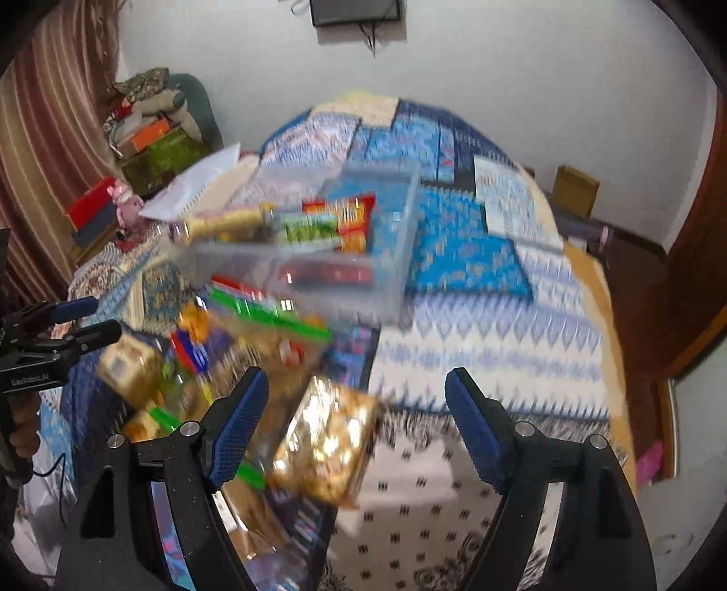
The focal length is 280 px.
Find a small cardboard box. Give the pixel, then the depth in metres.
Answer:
[575, 186], 0.838 metres

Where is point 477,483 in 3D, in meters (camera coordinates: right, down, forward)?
(0.076, 0.112, 0.135)

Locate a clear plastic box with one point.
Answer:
[390,268]

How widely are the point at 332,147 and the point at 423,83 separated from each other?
3.039 feet

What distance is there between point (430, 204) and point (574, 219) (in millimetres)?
1035

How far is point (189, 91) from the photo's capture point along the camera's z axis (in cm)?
105.2

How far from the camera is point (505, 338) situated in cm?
20.8

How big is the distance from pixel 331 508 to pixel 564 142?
1.582 metres

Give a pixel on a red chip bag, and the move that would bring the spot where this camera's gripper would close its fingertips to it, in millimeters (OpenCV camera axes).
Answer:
(352, 216), offset (-4, -126, 155)

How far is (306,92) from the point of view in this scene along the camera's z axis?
111.5cm

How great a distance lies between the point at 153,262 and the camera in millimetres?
341

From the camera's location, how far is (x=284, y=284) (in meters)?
0.235

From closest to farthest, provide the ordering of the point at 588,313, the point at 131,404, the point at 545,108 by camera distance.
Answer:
the point at 131,404 < the point at 588,313 < the point at 545,108

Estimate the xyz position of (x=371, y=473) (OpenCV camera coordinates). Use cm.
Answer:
(1.0, 10.8, 15.4)

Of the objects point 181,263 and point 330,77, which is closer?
point 181,263

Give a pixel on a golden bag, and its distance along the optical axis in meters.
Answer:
(327, 449), 0.142 meters

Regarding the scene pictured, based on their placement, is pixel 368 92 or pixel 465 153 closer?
pixel 465 153

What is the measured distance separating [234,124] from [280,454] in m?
1.769

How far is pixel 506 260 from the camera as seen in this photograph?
270 mm

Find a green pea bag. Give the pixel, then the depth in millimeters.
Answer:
(309, 232), 238 millimeters

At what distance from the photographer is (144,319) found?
10.74 inches

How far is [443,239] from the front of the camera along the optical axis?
0.979ft
